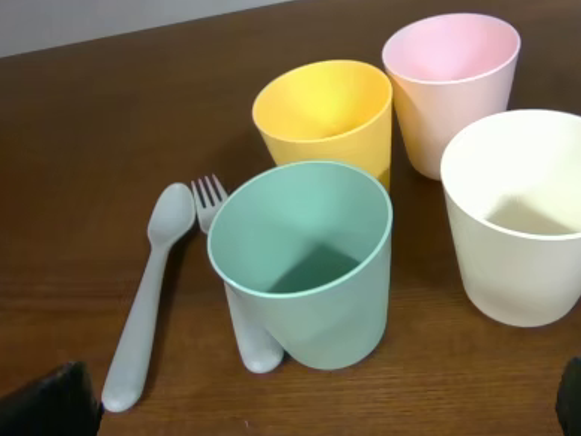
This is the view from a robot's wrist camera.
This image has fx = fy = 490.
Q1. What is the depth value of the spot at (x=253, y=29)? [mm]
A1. 540 mm

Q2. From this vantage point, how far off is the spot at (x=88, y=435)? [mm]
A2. 97 mm

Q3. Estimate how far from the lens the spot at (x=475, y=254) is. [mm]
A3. 196 mm

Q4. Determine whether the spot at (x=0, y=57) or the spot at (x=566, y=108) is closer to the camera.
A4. the spot at (x=566, y=108)

